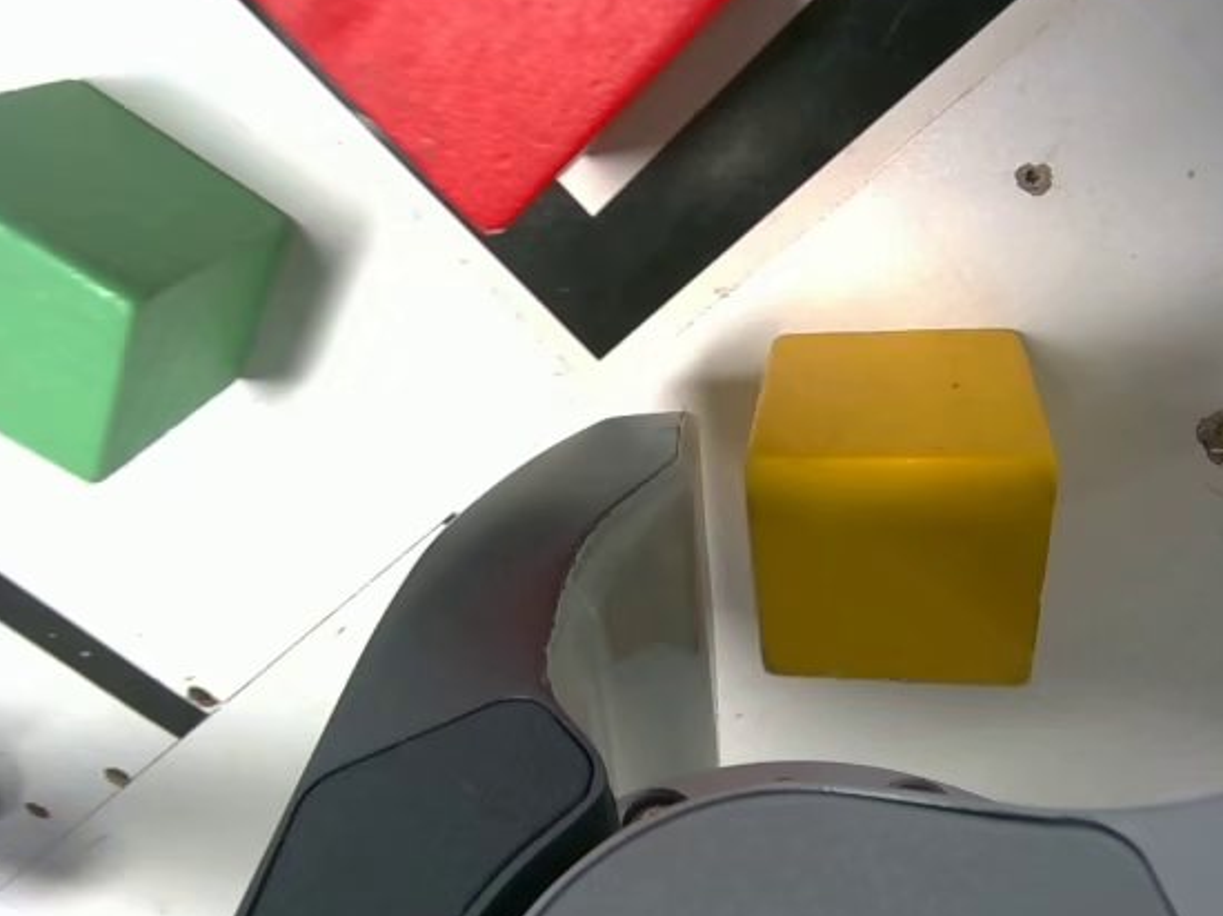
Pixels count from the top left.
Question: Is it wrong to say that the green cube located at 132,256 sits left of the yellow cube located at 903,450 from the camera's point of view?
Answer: no

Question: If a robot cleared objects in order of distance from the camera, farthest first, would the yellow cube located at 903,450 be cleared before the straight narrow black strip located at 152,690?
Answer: no

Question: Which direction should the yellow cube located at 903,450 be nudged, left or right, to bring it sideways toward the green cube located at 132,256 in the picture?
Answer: left

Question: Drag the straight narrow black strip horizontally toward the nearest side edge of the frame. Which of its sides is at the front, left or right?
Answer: left

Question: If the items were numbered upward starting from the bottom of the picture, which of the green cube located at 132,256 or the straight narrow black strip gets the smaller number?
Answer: the straight narrow black strip

